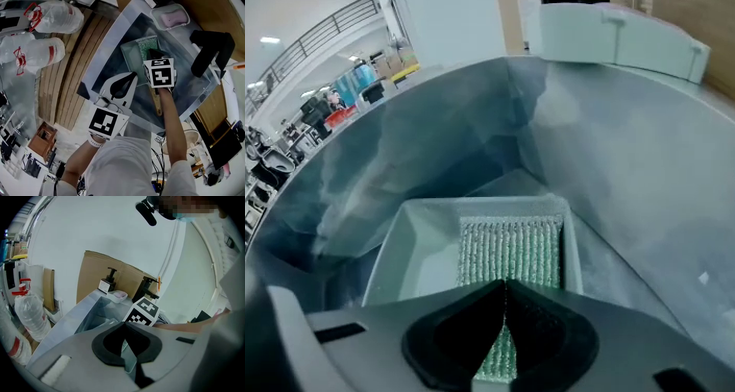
Prompt: how about pixel (x=525, y=158), is it farther than 40 centimetres from the camera
Response: No

Prompt: Report the depth value at the scrubber seen at (x=512, y=250). (in centimetres)
Response: About 12.2 centimetres.

Prompt: Camera-to-pixel (x=579, y=98) range, in centimetres?
Response: About 7.5 centimetres.

